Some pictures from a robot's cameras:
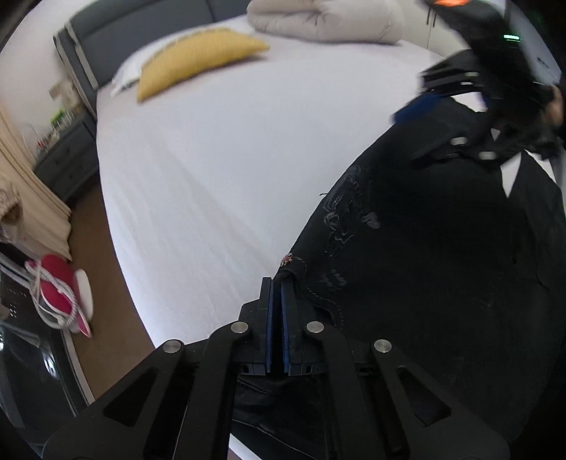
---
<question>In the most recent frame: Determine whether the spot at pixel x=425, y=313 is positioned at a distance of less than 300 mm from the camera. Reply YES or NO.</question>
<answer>YES</answer>
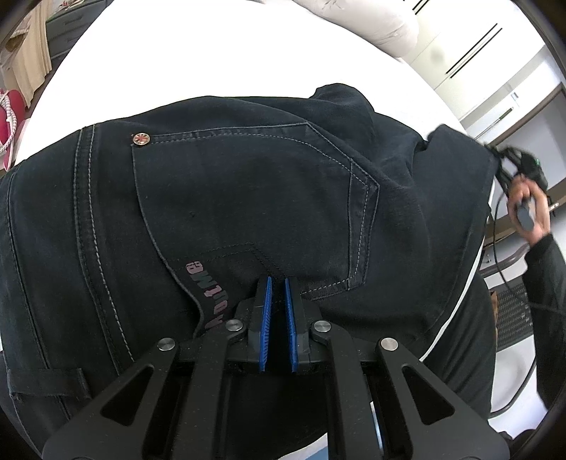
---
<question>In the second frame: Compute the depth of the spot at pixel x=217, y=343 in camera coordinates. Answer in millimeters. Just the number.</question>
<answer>66</answer>
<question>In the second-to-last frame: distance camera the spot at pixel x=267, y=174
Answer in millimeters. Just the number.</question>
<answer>281</answer>
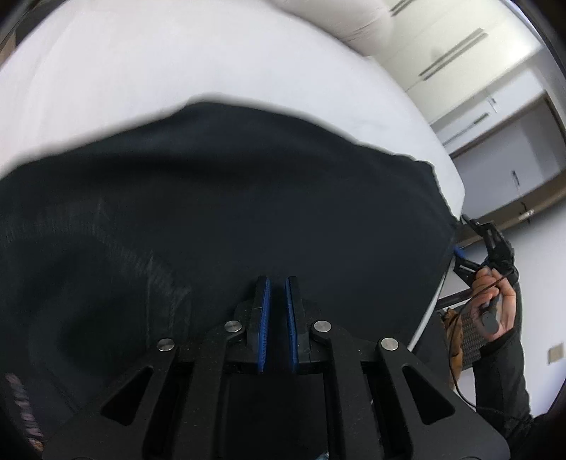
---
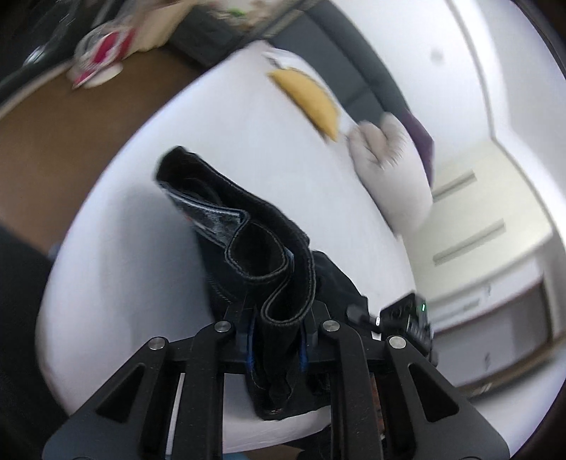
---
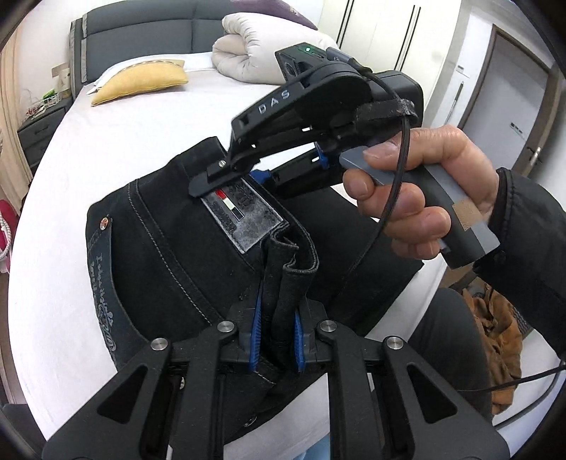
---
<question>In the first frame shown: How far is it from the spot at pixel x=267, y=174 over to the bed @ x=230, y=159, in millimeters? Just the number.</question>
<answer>67</answer>
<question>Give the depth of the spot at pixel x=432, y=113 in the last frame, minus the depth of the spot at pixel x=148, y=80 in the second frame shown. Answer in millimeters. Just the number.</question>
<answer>1343</answer>
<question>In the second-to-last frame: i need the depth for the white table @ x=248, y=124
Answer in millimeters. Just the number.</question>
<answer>467</answer>
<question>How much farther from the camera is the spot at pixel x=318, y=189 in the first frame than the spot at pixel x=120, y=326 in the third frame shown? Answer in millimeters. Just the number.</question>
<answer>178</answer>
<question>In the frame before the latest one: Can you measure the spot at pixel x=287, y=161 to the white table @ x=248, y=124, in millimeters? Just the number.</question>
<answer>137</answer>
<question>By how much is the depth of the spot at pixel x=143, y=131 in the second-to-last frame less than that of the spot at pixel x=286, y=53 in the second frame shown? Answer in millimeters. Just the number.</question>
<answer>75</answer>
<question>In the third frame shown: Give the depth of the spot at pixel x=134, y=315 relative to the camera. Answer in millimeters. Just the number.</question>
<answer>91</answer>
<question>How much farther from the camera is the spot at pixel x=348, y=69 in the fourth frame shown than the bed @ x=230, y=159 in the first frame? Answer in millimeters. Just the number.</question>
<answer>1118</answer>
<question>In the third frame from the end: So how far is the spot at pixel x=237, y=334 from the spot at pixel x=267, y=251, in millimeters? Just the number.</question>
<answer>62</answer>
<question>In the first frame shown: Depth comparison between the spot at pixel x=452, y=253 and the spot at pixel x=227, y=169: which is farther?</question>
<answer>spot at pixel x=227, y=169</answer>
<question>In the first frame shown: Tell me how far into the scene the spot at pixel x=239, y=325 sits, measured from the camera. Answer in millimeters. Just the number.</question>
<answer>78</answer>
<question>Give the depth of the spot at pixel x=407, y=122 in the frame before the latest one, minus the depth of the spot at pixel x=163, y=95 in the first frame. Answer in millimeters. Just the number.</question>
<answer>714</answer>
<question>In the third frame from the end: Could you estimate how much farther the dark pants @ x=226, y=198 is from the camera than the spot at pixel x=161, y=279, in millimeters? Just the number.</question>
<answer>28</answer>
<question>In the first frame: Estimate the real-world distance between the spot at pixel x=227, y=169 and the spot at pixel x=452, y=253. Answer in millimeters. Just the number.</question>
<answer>309</answer>
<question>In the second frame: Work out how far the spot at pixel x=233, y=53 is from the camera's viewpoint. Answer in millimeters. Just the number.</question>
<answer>264</answer>
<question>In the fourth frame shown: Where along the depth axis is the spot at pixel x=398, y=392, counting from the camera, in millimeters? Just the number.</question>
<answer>43</answer>
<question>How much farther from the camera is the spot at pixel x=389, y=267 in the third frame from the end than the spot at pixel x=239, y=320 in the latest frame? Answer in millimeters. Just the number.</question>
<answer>78</answer>
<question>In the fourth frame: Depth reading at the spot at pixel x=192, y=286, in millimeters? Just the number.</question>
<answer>224</answer>
